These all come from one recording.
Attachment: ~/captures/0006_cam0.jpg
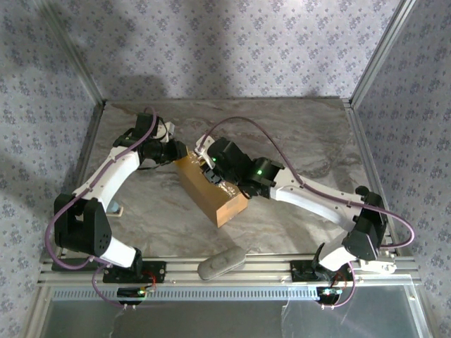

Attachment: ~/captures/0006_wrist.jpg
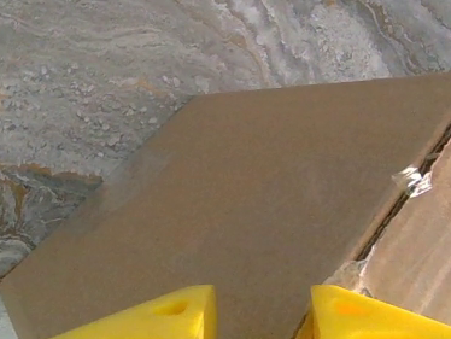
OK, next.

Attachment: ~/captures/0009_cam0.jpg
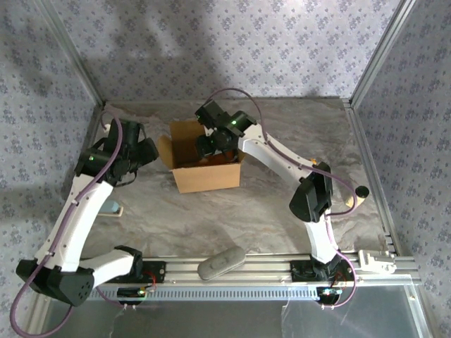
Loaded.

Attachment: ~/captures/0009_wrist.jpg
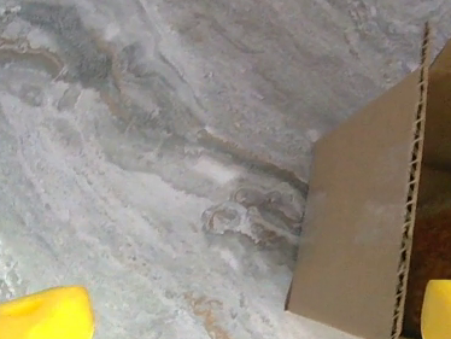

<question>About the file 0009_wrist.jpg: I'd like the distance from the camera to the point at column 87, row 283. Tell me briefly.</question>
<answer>I'd say 33.8 cm.</answer>
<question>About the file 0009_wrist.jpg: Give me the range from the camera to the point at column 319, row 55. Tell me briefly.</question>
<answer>Its depth is about 38.6 cm.</answer>
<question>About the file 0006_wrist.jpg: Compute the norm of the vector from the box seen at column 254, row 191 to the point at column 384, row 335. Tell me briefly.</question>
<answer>It's about 7.1 cm.</answer>
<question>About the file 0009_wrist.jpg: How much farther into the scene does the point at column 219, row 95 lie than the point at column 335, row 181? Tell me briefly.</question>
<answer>Depth difference is 8.1 cm.</answer>
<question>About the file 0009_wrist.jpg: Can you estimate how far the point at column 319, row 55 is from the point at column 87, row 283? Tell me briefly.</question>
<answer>It's about 24.9 cm.</answer>
